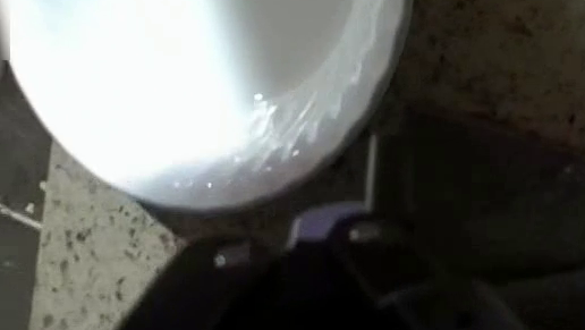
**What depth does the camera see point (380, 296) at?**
0.103 m

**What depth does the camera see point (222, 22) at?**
0.335 m

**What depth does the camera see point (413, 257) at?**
0.117 m

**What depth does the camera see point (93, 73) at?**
0.342 m

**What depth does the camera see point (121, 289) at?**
0.394 m

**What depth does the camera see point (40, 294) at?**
0.420 m

